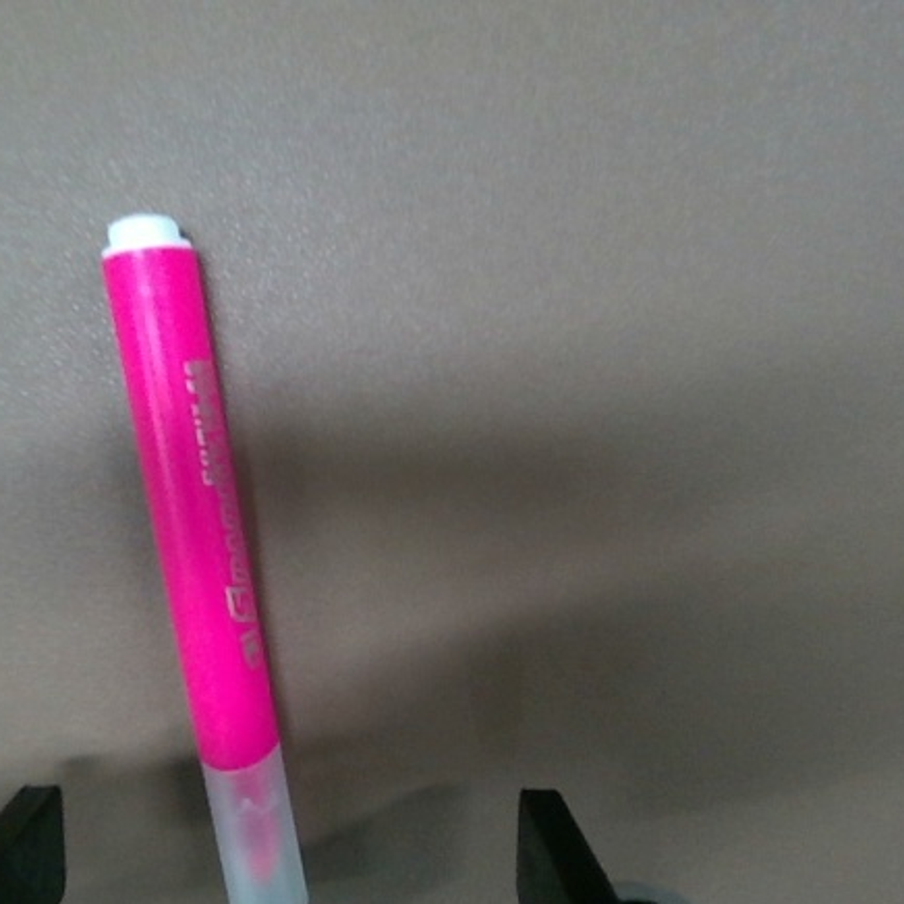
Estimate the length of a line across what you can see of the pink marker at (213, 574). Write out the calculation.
Real span ≈ 1.5 cm
Edge pixels: (167, 583), (250, 567)
Apparent span = sqrt((250 - 167)^2 + (583 - 567)^2) = 85 px
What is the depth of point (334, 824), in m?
0.163
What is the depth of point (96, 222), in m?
0.136
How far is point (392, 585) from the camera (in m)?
0.151
